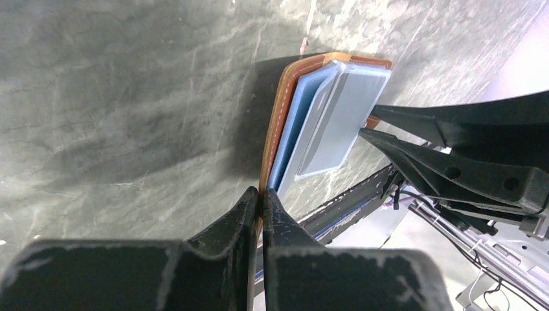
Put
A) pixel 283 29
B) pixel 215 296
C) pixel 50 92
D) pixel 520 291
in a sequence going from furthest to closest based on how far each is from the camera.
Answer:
pixel 520 291 → pixel 283 29 → pixel 50 92 → pixel 215 296

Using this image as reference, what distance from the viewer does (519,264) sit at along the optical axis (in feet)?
2.322

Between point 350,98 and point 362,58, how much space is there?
0.028 meters

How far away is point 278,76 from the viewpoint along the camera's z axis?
15.7 cm

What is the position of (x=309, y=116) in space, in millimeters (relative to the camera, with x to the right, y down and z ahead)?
(19, -22, 147)

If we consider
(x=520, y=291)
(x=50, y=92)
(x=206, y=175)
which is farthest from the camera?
(x=520, y=291)

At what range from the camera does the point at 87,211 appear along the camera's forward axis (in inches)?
5.02

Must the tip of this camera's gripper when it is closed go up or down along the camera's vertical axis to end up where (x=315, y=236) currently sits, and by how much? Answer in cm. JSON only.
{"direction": "down", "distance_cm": 8.8}

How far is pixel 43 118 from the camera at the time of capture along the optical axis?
95 millimetres

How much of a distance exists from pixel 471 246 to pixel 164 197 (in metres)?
0.853

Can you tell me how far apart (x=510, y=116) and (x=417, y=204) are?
71.0cm

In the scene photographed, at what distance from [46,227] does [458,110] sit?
24.8 centimetres

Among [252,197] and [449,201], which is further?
[449,201]

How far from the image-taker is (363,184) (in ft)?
1.265

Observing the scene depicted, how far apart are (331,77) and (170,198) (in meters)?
0.112

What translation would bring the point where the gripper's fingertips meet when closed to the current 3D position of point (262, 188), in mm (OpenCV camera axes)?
(1, -2, -13)

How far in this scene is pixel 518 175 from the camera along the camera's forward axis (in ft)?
0.491

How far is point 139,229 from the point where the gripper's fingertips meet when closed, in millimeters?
73

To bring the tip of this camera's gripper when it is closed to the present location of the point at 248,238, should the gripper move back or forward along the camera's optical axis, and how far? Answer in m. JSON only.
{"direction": "back", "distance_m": 0.063}

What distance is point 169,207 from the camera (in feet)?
0.530

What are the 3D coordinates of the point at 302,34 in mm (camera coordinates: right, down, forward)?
(15, -66, 149)

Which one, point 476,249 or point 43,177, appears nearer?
point 43,177

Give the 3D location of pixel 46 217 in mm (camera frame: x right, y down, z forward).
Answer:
(-96, 25, 116)

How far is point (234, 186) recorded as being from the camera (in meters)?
0.192

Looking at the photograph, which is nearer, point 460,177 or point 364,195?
point 460,177

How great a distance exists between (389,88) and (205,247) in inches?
9.64

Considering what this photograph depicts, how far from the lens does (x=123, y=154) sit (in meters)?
0.123
